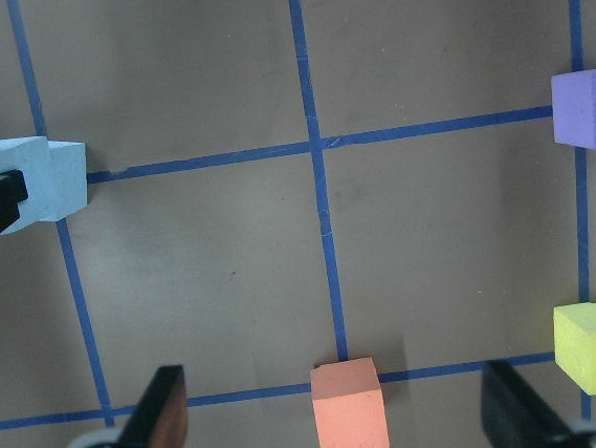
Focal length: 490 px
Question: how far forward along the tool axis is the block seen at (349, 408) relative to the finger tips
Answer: 10 inches

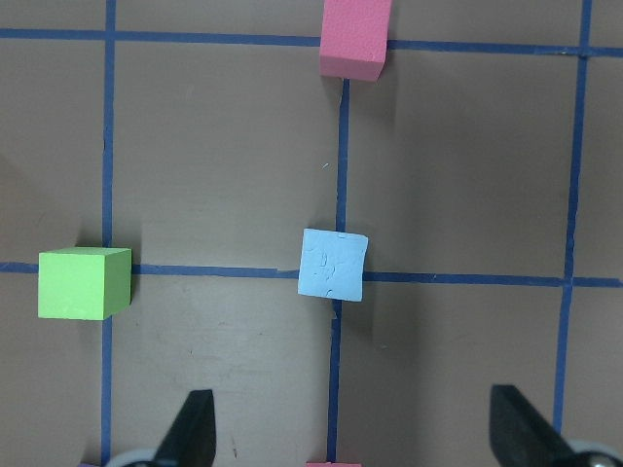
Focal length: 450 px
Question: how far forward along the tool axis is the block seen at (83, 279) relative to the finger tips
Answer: 10 inches

